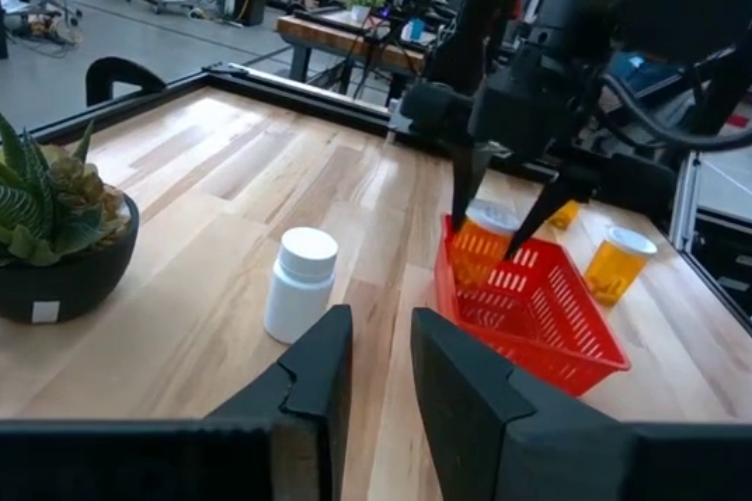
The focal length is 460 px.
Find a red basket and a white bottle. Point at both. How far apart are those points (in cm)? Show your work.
Red basket: at (531, 313), depth ≈ 38.9 cm
White bottle: at (306, 257), depth ≈ 26.5 cm
Gap in the image plane ≈ 18.8 cm
Depth gap = 38.9 - 26.5 = 12.4 cm
Distance = √(gap in the image plane² + depth gap²) = √(18.8² + 12.4²) = 22.5 cm
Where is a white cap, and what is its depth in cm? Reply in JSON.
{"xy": [620, 236], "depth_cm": 42.5}
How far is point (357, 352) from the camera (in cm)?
31.1
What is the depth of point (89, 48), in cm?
345.7
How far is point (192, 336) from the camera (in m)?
0.29
